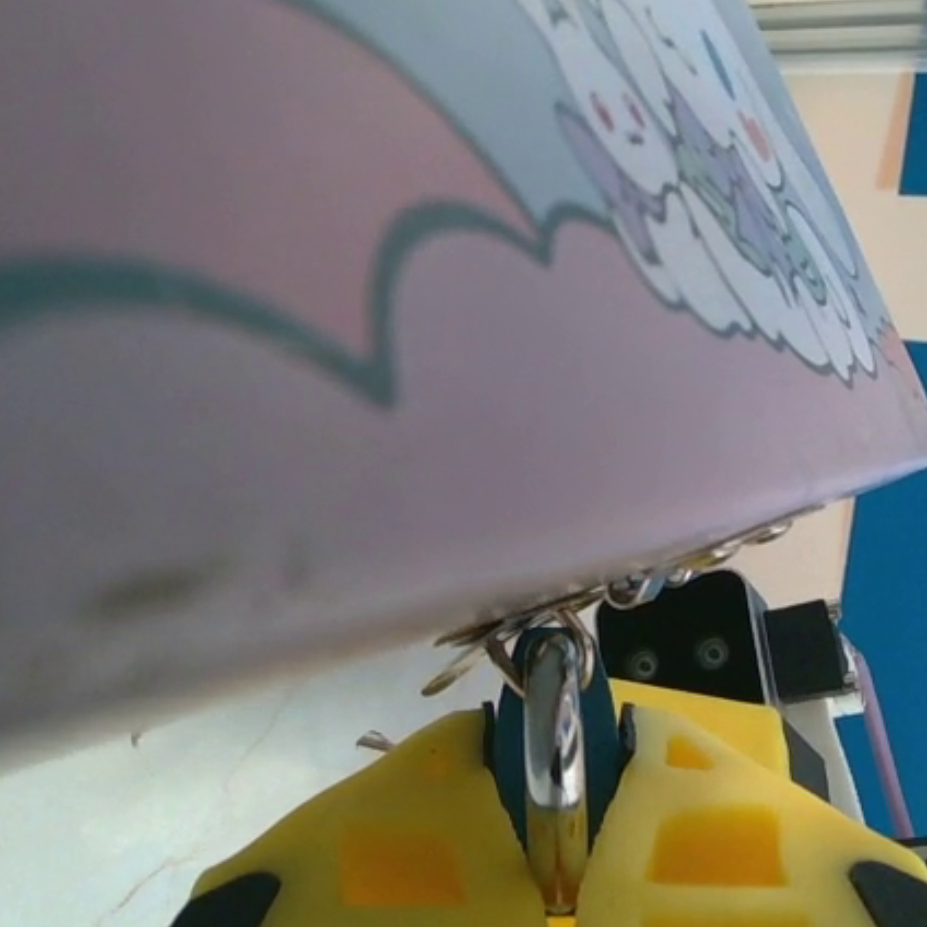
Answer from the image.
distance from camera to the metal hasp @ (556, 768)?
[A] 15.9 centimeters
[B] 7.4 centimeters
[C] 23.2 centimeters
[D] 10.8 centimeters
B
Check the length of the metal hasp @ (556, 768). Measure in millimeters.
23 millimeters
